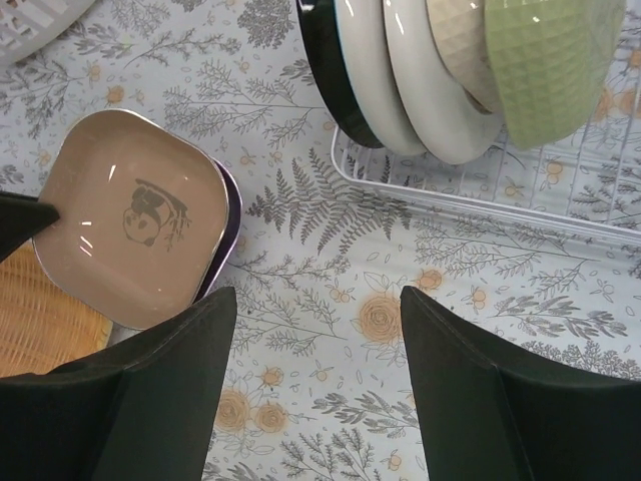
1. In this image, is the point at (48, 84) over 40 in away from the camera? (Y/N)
N.
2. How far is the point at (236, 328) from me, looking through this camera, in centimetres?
38.2 cm.
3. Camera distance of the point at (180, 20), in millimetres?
409 mm.
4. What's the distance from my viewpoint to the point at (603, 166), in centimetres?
33.8 cm.
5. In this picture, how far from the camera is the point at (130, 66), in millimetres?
415 mm.
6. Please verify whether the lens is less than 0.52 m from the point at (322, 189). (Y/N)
Y.
